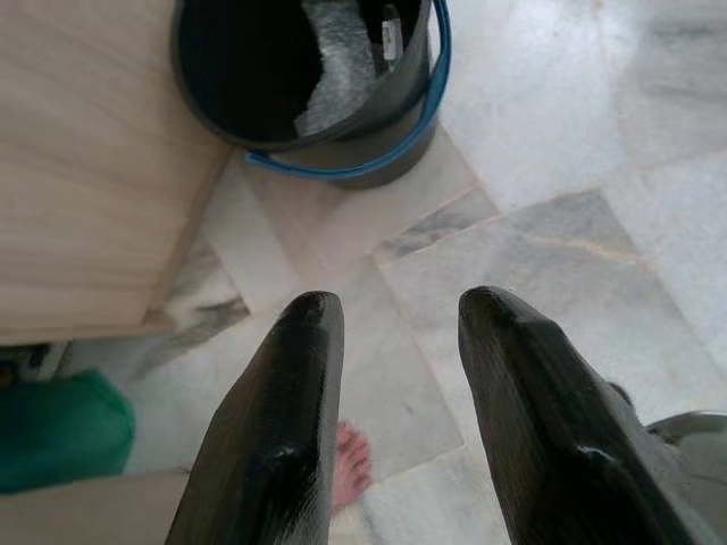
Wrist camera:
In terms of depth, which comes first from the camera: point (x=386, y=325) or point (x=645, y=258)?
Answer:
Point (x=645, y=258).
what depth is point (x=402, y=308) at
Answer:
Approximately 71.1 cm.
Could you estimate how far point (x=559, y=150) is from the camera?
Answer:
Approximately 65.8 cm.
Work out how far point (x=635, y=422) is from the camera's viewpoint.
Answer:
Approximately 6.1 cm.
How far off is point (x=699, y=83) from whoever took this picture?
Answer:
Approximately 61.8 cm.
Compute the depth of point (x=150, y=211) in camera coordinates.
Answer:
Approximately 66.9 cm.
